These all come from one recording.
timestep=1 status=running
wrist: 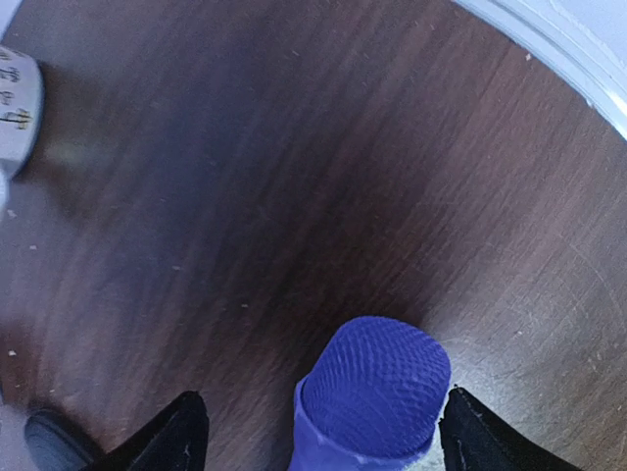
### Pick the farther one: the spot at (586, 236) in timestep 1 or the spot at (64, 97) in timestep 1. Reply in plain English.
The spot at (64, 97) in timestep 1 is farther.

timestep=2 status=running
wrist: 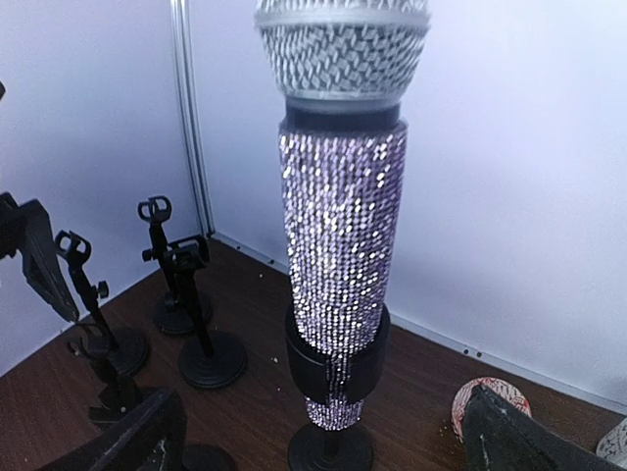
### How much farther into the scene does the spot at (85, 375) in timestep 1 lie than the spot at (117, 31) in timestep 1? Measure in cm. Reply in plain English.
My estimate is 2.1 cm.

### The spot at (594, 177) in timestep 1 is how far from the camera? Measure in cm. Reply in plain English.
10.5 cm or so.

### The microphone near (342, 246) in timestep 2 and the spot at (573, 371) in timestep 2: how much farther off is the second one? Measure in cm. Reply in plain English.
My estimate is 30.8 cm.

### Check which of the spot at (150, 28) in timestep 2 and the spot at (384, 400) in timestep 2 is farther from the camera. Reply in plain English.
Farther: the spot at (150, 28) in timestep 2

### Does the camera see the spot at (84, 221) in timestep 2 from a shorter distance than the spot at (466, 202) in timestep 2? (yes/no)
no

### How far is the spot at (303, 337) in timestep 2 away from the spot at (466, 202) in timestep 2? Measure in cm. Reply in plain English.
Estimated: 37.1 cm.

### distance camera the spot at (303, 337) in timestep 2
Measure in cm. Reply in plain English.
About 14.0 cm from the camera.

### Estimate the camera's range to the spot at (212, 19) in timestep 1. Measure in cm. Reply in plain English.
Approximately 12.5 cm.

